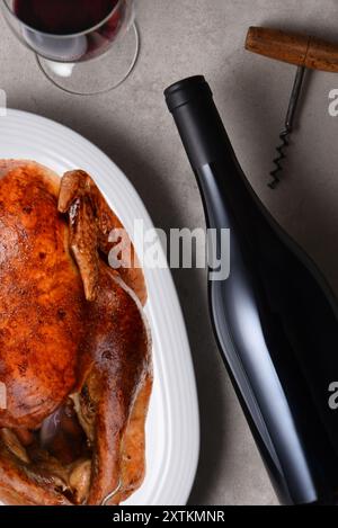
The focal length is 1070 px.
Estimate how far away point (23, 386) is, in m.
0.671
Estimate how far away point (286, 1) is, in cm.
73.0
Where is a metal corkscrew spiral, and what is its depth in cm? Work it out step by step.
Pixel: (286, 128)
Edge pixels: (272, 188), (302, 66)
Span in pixels = sqrt((302 - 272)**2 + (188 - 66)**2) = 126 px
True span ~ 8.5 cm
Distance = focal length * true span / span in pixels = 1070 * 8.5 / 126 = 72.2 cm
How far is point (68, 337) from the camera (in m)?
0.677
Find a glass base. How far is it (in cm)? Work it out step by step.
Pixel: (96, 68)
Edge pixels: (53, 82), (139, 51)
Span in pixels = sqrt((139 - 53)**2 + (82 - 51)**2) = 91 px
True span ~ 6.3 cm
Distance = focal length * true span / span in pixels = 1070 * 6.3 / 91 = 74.1 cm
